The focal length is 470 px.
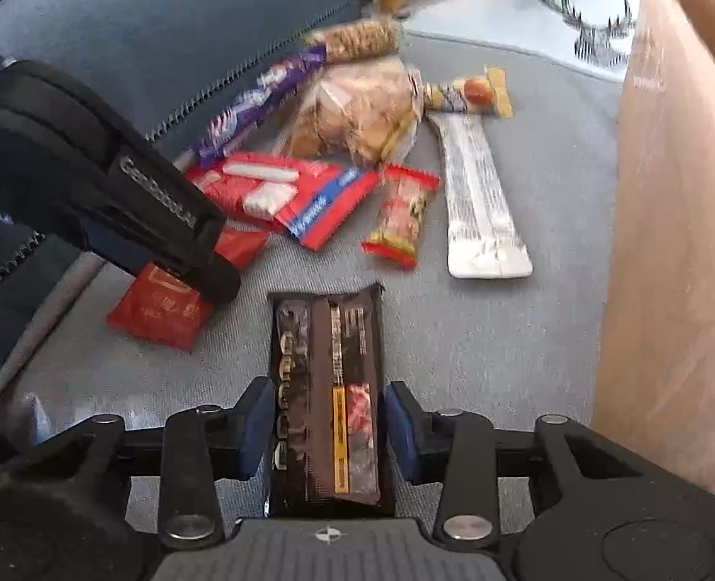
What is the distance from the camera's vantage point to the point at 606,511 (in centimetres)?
5.7

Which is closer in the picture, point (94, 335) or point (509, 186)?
point (94, 335)

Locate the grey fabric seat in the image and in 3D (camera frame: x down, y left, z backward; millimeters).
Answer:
[492,362], at (30, -57, -189)

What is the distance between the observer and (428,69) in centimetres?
37.1

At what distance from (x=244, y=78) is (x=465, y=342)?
278mm

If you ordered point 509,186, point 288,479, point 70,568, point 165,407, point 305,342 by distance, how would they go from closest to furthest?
1. point 70,568
2. point 288,479
3. point 305,342
4. point 165,407
5. point 509,186

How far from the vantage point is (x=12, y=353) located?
0.202 meters

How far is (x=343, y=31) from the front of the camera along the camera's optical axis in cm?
32.2

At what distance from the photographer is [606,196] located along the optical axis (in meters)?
0.256

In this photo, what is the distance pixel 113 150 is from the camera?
0.103 m

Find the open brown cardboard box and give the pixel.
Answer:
(713,236)

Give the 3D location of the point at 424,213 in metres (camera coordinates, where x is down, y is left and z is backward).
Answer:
(-0.041, -0.036, -0.249)

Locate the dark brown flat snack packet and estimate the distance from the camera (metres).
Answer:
[326,400], 0.141 metres

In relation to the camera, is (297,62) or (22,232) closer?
(22,232)

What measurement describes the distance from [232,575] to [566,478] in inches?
2.11

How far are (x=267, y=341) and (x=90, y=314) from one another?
0.108 m

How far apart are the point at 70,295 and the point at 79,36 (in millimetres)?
151

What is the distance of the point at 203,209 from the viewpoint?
0.457ft

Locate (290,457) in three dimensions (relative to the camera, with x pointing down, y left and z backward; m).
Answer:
(0.048, 0.019, -0.129)

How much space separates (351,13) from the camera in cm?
47.5
